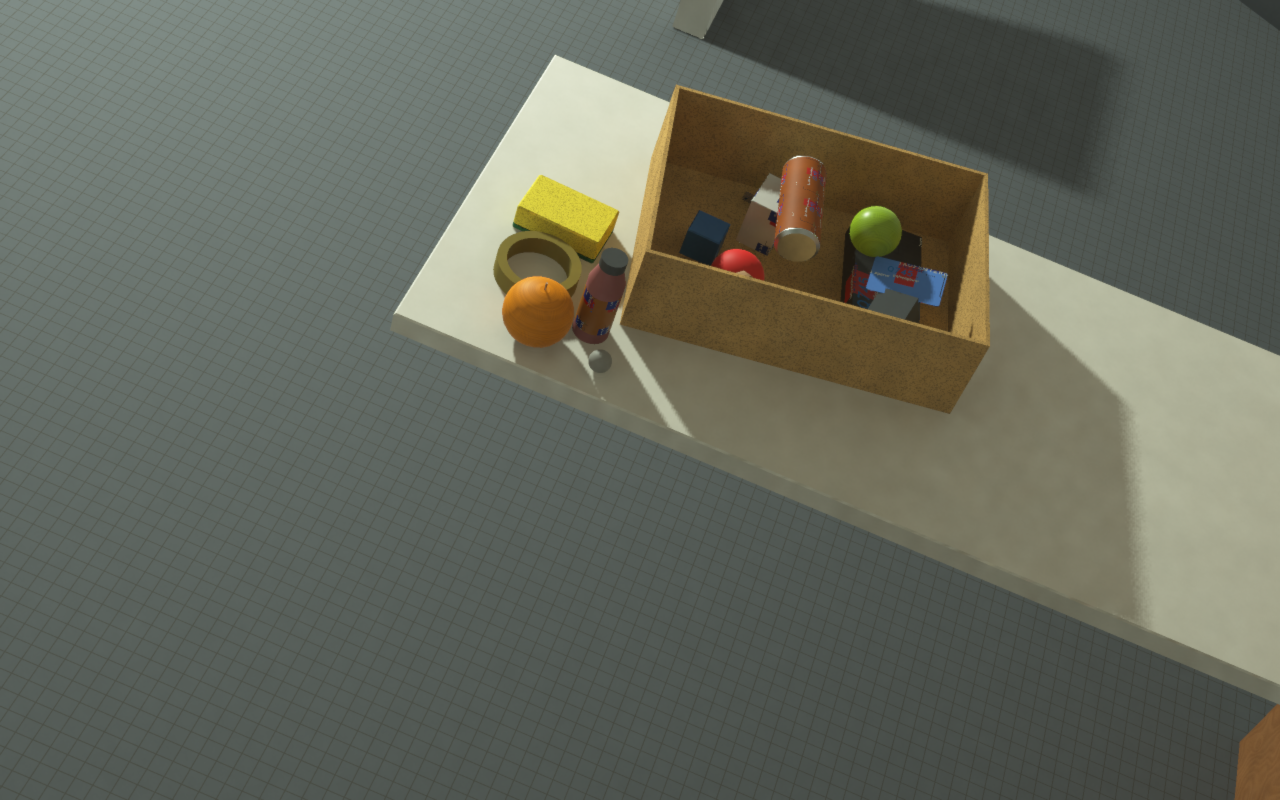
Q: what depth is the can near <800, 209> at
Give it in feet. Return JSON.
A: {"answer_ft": 6.8}
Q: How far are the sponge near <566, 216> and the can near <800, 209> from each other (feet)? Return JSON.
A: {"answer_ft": 0.9}
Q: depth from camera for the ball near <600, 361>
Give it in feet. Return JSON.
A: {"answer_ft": 6.4}
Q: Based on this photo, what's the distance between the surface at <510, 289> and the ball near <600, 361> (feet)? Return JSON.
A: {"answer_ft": 0.4}
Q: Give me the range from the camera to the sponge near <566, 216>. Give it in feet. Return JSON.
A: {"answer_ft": 6.8}
